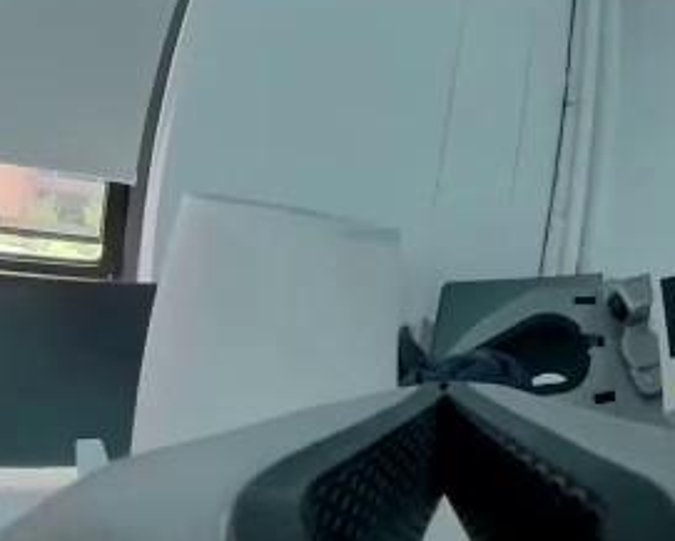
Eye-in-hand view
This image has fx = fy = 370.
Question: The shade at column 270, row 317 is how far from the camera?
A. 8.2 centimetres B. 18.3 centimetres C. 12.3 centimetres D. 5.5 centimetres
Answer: B.

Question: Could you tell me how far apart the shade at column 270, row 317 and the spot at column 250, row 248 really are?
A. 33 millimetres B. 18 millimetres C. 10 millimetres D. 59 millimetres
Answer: A.

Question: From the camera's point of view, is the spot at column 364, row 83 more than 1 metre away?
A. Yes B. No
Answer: B.

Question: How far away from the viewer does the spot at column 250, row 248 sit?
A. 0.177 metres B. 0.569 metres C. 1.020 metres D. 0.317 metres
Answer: A.

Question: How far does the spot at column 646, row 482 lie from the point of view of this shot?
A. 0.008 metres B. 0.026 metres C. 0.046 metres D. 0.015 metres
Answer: C.

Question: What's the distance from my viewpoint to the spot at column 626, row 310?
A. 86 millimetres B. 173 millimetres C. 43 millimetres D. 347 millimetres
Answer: B.

